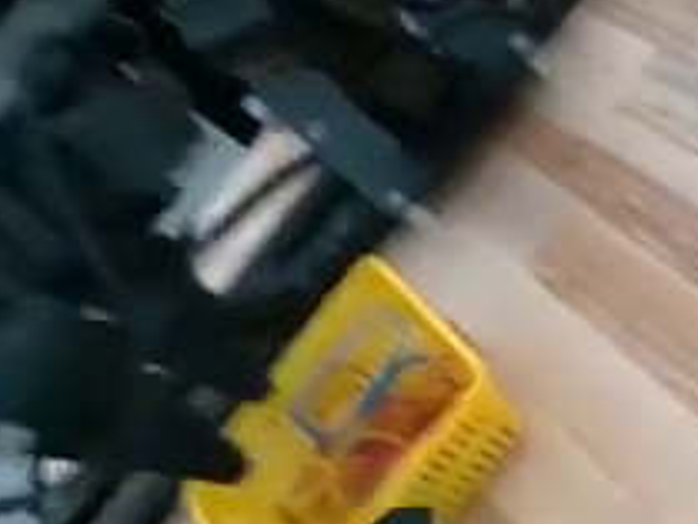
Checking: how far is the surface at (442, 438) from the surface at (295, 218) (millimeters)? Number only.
252
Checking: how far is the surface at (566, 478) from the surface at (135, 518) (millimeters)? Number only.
290
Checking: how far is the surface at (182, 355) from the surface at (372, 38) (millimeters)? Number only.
214
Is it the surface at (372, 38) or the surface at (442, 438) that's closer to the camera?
surface at (442, 438)
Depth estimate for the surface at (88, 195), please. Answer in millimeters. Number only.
402
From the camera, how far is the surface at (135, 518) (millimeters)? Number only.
647
